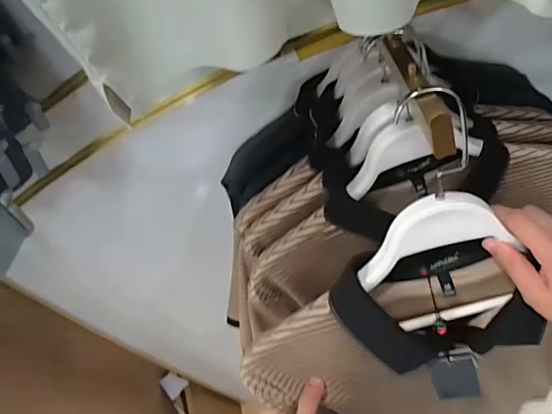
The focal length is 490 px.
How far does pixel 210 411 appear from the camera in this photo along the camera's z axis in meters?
1.372

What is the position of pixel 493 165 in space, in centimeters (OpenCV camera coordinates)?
(22.6, -5.1, 48.0)

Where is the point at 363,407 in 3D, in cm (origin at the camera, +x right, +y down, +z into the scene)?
(10.6, 25.2, 56.6)

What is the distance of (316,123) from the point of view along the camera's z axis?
1.920 ft

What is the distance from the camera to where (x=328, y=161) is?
53.3 cm

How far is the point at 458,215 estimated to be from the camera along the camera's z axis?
37.4 centimetres

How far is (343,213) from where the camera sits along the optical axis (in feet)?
1.697

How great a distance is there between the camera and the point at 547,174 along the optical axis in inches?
20.50

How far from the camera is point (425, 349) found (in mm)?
439

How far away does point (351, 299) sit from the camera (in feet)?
1.353

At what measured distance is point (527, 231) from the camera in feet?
1.212
